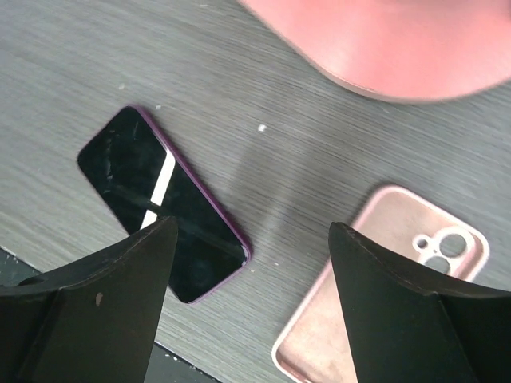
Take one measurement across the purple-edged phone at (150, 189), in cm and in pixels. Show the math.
Physical span ≈ 14.3 cm
Opposite edges: (103, 128), (222, 282)
Span in pixels = √((222 − 103)² + (282 − 128)²) = 195 px
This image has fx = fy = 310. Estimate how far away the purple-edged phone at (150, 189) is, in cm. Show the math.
Depth = focal length × physical span ÷ span in pixels = 310 × 14.3 ÷ 195 = 22.7 cm
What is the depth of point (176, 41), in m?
0.223
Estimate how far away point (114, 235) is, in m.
0.248
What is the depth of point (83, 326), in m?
0.070
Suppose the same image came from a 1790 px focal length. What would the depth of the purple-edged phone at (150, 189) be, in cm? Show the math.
Depth = focal length × physical span ÷ span in pixels = 1790 × 14.3 ÷ 195 = 131.3 cm
